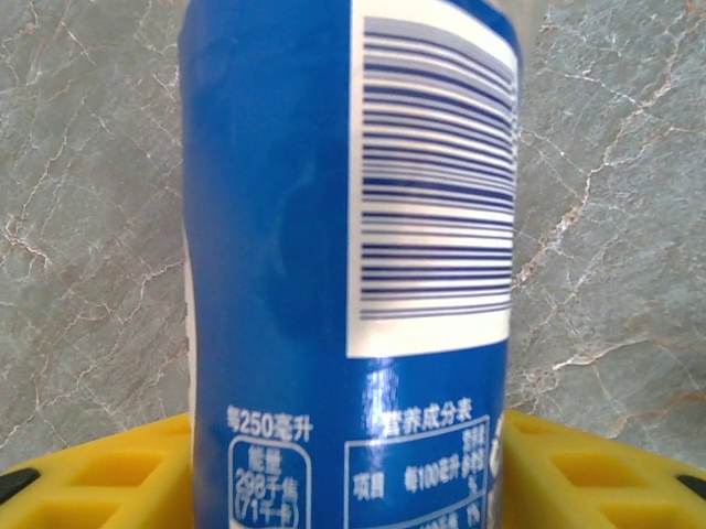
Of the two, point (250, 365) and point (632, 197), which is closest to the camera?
point (250, 365)
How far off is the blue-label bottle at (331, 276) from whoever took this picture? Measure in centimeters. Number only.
5.3
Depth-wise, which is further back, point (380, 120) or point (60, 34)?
point (60, 34)
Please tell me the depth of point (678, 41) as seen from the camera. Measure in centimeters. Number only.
10.6
